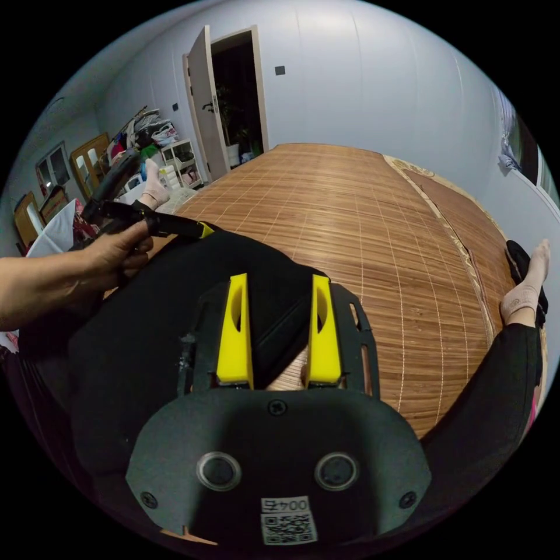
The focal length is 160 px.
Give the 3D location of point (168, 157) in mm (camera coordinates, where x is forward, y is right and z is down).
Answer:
(1354, -1396, -1568)

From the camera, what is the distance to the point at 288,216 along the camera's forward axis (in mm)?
303

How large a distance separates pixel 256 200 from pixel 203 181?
7.364ft

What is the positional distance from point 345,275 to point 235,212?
263mm

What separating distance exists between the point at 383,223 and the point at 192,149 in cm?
245.8

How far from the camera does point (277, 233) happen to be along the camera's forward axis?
0.270 meters

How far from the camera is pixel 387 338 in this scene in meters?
0.153

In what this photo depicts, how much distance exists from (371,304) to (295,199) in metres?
0.283

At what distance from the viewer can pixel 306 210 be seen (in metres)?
0.312

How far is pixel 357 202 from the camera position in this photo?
32.8 cm

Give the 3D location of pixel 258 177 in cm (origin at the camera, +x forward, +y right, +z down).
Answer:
(45.5, -7.5, -34.3)

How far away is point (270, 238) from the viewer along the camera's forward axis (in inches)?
10.41

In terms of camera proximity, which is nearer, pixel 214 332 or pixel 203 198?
pixel 214 332

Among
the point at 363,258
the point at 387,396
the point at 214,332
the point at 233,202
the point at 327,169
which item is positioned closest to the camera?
the point at 214,332

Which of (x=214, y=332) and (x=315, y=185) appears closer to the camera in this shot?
(x=214, y=332)

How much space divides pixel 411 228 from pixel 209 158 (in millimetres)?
2223

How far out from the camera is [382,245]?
23.9 centimetres

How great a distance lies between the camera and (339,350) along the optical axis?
70mm

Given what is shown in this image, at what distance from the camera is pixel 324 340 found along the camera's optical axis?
0.075 meters

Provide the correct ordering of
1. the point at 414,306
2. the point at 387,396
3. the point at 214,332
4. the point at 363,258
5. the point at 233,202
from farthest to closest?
the point at 233,202 → the point at 363,258 → the point at 414,306 → the point at 387,396 → the point at 214,332

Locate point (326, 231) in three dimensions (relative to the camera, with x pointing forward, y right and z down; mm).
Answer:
(267, 77, -91)

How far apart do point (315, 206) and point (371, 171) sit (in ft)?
1.428
